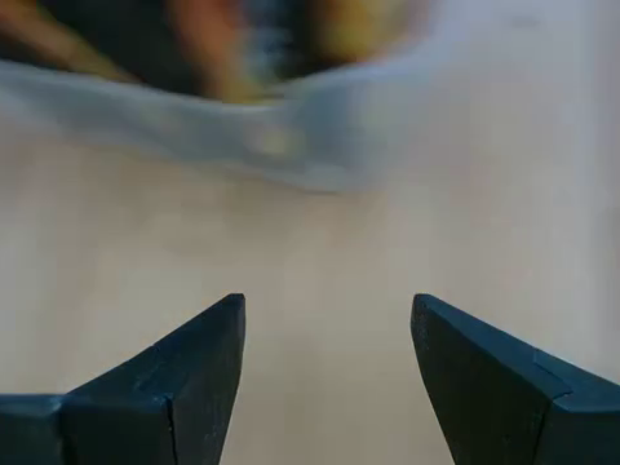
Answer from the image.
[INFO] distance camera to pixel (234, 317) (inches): 3.6
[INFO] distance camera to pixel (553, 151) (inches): 6.8
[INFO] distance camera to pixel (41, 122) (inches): 7.5
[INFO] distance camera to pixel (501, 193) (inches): 6.6
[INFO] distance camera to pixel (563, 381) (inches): 2.5
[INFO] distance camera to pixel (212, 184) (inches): 6.9
